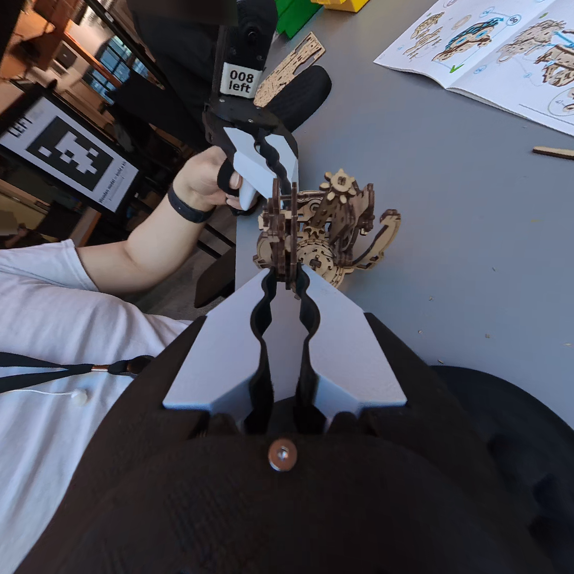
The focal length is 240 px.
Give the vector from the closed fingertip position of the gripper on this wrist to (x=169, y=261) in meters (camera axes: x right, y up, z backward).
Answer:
(-0.204, 0.032, -0.269)

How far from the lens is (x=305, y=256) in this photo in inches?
5.59

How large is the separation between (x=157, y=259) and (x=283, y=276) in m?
0.36

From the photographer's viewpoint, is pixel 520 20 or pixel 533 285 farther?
pixel 520 20

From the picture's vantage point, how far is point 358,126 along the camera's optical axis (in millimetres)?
266

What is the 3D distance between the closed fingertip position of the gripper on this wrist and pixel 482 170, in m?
0.15

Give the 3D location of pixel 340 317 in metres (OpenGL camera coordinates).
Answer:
(0.021, -0.012, -0.093)

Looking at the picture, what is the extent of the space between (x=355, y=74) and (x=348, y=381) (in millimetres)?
407

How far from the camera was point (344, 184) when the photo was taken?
12.7 cm

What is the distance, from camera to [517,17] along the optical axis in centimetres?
19.1

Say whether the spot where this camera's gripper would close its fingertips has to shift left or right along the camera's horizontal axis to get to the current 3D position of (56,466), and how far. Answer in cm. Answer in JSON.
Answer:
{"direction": "left", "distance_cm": 20.7}

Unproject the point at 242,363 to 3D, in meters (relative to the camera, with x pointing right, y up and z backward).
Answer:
(-0.014, -0.024, -0.075)

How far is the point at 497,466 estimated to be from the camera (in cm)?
8.8

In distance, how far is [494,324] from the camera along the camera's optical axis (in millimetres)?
121

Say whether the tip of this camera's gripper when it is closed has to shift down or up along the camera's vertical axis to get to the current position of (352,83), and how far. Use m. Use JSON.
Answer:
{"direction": "up", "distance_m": 0.254}

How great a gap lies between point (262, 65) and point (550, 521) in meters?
0.35

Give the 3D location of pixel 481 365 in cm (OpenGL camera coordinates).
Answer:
(9.5, -3.8, -11.7)

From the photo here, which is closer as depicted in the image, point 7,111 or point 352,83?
point 352,83

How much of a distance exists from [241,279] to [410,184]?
0.19m

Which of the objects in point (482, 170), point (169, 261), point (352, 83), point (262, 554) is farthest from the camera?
point (169, 261)

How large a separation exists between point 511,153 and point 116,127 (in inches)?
115.66

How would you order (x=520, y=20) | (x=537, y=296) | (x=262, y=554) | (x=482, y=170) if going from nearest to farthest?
(x=262, y=554), (x=537, y=296), (x=482, y=170), (x=520, y=20)

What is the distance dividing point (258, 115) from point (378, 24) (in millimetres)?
264

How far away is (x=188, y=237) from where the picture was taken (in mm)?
397

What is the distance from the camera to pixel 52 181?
0.65 m

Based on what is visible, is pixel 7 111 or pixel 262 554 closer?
pixel 262 554

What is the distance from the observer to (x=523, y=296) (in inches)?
4.69
